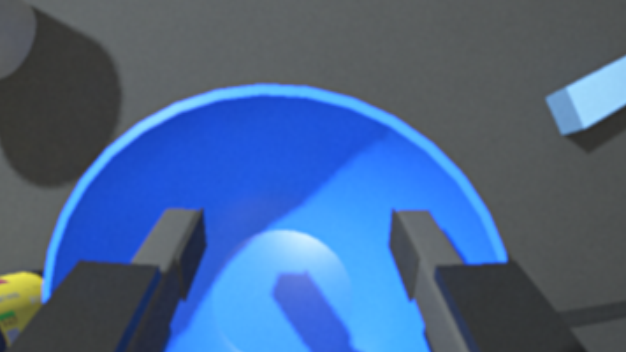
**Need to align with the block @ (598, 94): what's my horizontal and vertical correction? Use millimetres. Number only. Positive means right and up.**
(+148, +45)

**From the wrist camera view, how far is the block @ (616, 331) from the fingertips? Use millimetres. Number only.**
163

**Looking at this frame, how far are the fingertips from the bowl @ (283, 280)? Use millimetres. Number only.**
57

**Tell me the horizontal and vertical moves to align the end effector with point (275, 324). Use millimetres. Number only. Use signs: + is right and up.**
(-10, -64)

